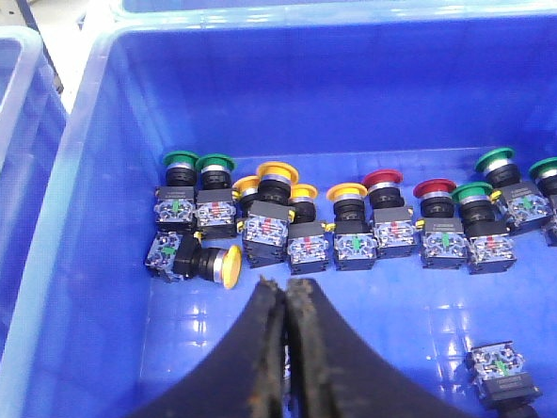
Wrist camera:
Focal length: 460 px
Q: What's the left-right separation from the fingertips to the dark red-capped button at (x=430, y=185)? A rough figure will do.
A: 0.14 m to the right
Q: how far is the blue crate at (x=23, y=110) off the gripper centerline, left or right? A rough figure will do.
A: 0.17 m to the left
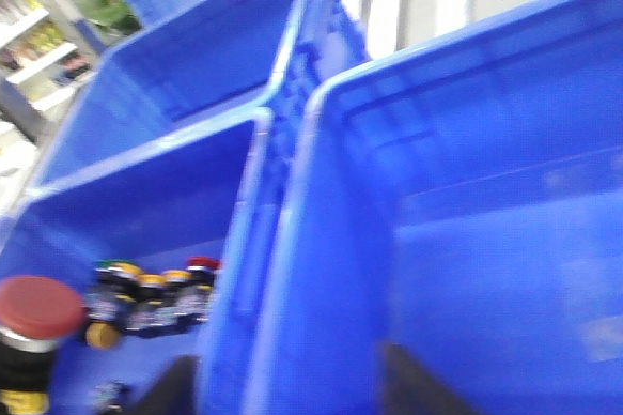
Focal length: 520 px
Q: What's the left-right separation from the fingertips to the small dark red round button at (x=37, y=307)? A rough figure will do.
A: 0.14 m to the left
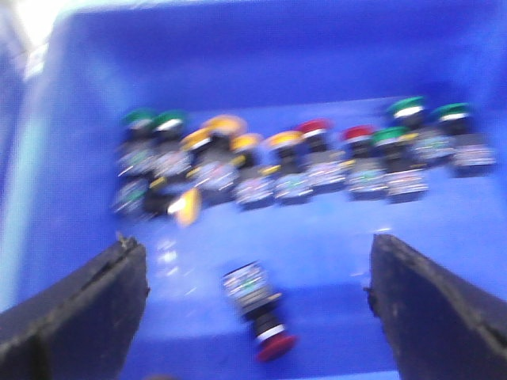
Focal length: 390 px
Q: What's the left-right separation from the fingertips to the blue crate at (x=279, y=63)? A rough figure will do.
A: 0.03 m to the right
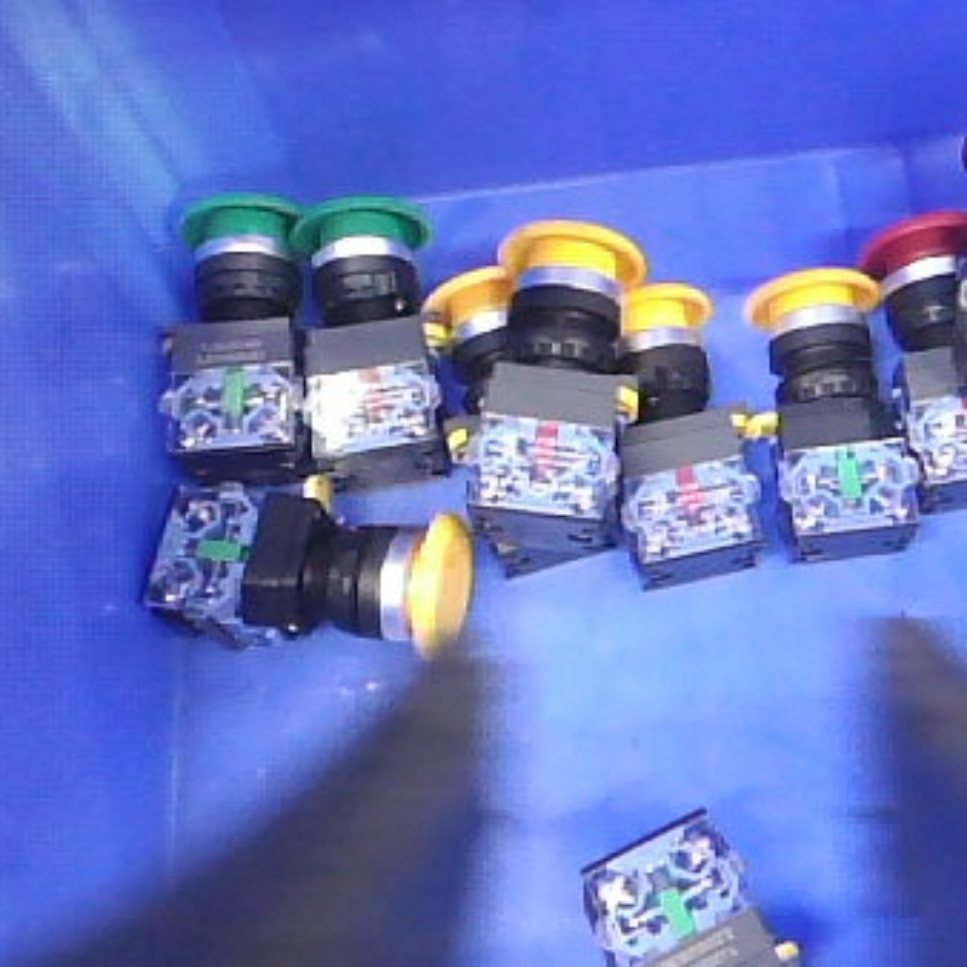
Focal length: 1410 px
Q: What's the left-right separation from the fingertips to the dark red-capped button at (x=945, y=230)? A rough figure will do.
A: 0.08 m to the right
